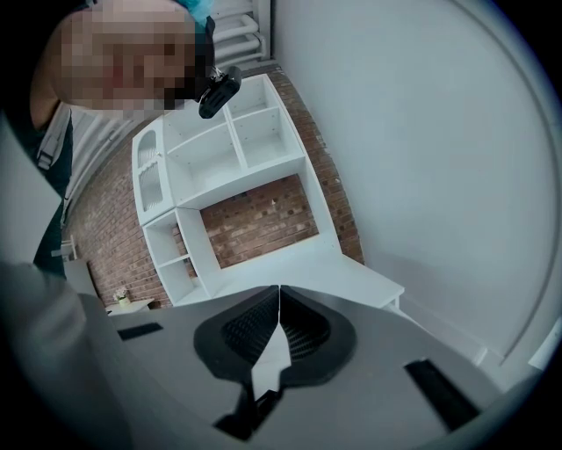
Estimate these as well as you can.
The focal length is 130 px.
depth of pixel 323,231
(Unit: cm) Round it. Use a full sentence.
The estimated depth of pixel 323,231 from the camera is 72 cm.

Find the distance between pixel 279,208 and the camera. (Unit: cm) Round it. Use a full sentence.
Pixel 279,208 lies at roughly 88 cm from the camera.

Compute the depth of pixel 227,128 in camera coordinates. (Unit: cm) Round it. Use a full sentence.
The range from the camera to pixel 227,128 is 59 cm.

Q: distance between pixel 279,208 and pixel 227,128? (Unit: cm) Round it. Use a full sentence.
The Euclidean distance from pixel 279,208 to pixel 227,128 measures 57 cm.

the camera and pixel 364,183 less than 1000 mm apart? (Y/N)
Y

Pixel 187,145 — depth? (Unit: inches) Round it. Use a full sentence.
Pixel 187,145 is at a depth of 22 in.

